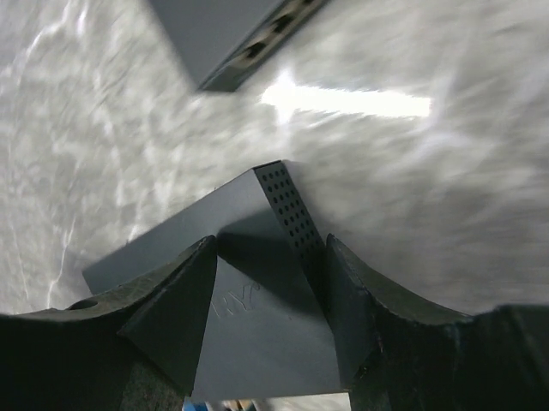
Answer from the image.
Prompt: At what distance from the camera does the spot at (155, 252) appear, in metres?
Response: Approximately 0.177 m

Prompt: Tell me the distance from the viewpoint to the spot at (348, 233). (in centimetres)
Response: Approximately 14.6 cm

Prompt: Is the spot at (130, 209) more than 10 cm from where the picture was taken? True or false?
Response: True

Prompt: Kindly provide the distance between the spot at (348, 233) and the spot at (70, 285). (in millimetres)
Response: Approximately 253 mm

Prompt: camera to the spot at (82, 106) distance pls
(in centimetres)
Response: Approximately 21.6 cm

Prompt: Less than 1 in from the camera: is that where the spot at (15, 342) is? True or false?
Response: False

